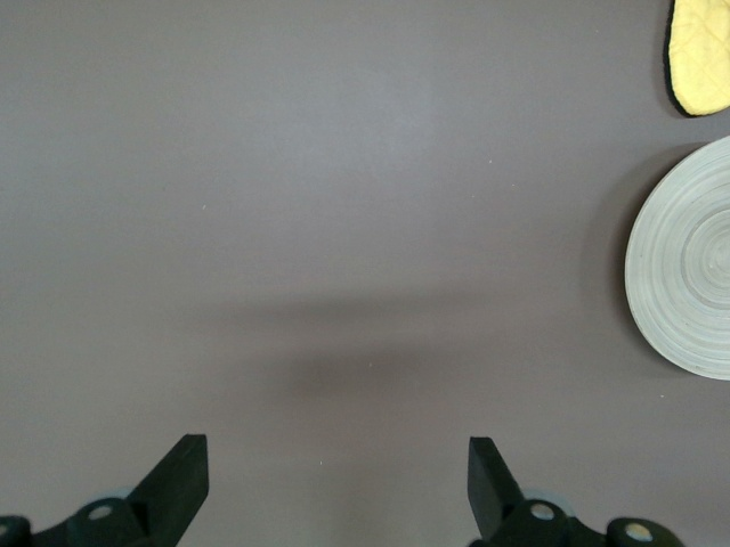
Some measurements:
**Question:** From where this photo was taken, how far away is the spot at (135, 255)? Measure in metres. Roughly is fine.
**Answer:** 0.53 metres

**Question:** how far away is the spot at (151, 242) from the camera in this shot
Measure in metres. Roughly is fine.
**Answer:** 0.53 metres

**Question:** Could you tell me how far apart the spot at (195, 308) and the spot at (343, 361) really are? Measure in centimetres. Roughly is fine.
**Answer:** 20 centimetres

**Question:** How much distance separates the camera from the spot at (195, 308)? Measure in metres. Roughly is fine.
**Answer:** 0.54 metres

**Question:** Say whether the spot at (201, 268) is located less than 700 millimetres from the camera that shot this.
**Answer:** Yes

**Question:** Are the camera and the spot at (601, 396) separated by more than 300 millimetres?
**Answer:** Yes

